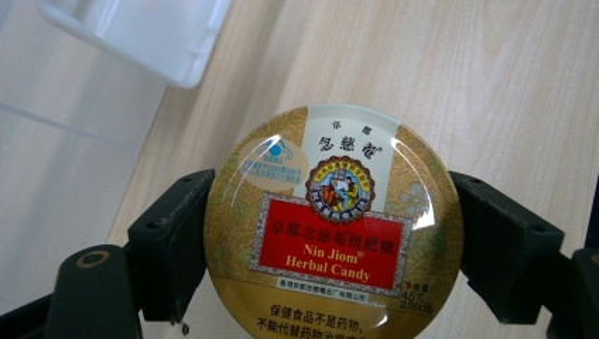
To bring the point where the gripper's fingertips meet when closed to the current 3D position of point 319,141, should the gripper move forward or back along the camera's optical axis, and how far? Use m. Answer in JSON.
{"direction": "back", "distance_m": 0.035}

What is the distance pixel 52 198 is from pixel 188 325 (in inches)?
3.86

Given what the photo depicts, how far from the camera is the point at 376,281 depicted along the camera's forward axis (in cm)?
7.6

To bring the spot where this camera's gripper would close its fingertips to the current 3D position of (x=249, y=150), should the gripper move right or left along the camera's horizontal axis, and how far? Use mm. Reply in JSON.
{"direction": "left", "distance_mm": 23}

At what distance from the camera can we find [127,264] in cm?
6.6

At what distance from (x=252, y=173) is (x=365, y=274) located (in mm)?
38

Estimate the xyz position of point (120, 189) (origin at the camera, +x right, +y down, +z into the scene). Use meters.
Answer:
(-0.095, 0.011, 0.161)

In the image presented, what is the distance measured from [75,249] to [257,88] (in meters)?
0.13

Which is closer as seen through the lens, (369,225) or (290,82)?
(369,225)

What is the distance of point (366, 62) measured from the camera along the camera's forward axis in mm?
169

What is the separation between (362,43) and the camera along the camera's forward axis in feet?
0.56

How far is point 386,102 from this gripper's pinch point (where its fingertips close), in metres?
0.08

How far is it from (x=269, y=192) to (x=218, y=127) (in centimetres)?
9.8

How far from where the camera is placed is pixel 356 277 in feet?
0.25

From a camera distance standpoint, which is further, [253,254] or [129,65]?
[129,65]

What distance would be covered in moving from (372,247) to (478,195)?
3.2 centimetres

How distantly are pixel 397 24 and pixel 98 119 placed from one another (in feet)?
0.57

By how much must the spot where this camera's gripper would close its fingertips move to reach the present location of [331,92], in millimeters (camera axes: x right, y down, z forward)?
(8, -50, 54)

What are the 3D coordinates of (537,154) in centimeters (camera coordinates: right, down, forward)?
(12.8, -0.8, 16.3)

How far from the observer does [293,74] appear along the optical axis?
0.553 feet

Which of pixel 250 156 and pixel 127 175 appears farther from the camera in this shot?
pixel 127 175

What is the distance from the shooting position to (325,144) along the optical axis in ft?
0.26

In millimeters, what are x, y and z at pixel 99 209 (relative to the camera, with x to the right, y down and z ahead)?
(-105, 21, 160)

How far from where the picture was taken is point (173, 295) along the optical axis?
0.07 m

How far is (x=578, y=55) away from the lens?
16.9cm
